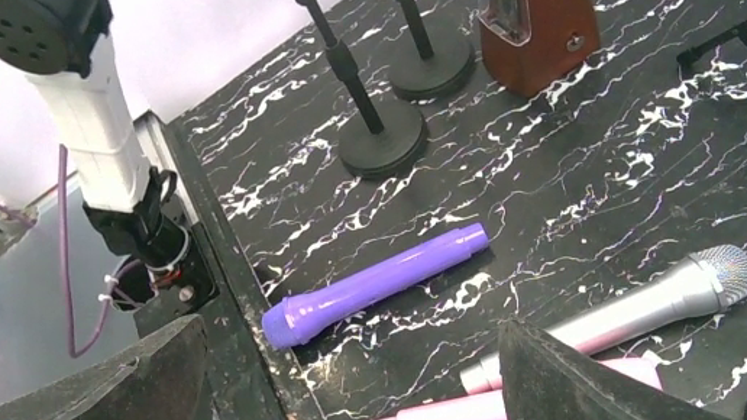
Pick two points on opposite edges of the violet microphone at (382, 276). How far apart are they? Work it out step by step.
Real size ≈ 23.3 cm
Edges: (265, 335), (483, 226)
Size in the image = √((483 - 265)² + (335 - 226)²) = 244 px
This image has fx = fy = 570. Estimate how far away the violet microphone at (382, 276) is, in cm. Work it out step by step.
Depth = focal length · real size / size in the image = 570 · 23.3 / 244 = 54.4 cm
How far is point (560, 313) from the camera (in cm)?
49.0
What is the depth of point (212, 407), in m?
0.582
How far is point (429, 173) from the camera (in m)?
0.626
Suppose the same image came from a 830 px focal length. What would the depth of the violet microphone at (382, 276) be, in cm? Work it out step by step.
Depth = focal length · real size / size in the image = 830 · 23.3 / 244 = 79.3 cm
